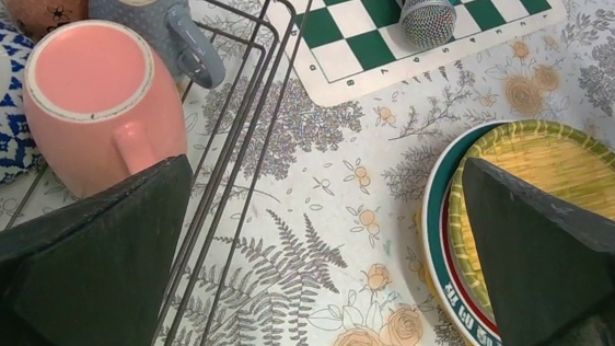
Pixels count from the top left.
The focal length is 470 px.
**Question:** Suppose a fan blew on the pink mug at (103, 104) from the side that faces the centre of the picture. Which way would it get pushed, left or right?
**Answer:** left

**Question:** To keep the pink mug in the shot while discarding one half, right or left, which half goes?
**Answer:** right

